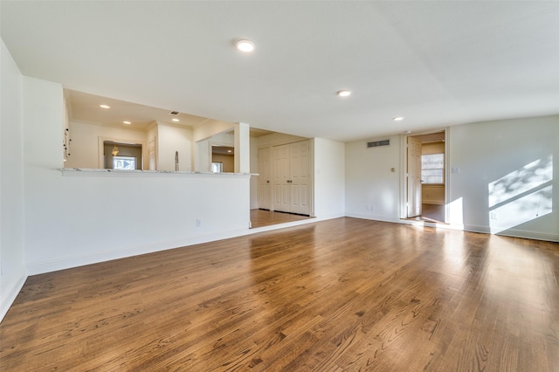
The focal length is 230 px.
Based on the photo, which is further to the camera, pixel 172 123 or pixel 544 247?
pixel 172 123

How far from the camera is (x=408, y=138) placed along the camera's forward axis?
560 cm

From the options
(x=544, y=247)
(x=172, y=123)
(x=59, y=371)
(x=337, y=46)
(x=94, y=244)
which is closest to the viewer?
(x=59, y=371)

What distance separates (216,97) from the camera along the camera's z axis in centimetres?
306

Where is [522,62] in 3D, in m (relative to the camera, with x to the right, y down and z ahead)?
(2.29, -1.16, 2.13)

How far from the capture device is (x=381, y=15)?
154cm

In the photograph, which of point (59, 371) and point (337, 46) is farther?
point (337, 46)

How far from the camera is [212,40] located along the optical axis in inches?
71.6

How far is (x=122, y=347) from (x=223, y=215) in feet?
9.19

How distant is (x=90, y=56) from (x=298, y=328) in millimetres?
2893

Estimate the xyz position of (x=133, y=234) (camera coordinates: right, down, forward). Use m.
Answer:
(-2.05, 0.68, 3.18)

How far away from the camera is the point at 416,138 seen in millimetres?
5930

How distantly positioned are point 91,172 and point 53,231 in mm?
782

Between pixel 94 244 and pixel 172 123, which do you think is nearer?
pixel 94 244

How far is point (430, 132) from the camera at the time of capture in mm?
5148

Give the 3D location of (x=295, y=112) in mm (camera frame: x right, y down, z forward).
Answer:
(268, -1223, 3754)

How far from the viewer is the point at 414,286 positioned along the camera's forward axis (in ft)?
7.26

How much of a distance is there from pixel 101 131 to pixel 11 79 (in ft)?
13.0

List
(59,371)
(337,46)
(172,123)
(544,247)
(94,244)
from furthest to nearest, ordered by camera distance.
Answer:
(172,123) > (544,247) > (94,244) > (337,46) > (59,371)

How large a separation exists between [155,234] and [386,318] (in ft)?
10.3

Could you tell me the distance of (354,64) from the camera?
2.19 m

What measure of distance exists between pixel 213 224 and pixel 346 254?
7.52 ft

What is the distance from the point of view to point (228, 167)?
1154 centimetres
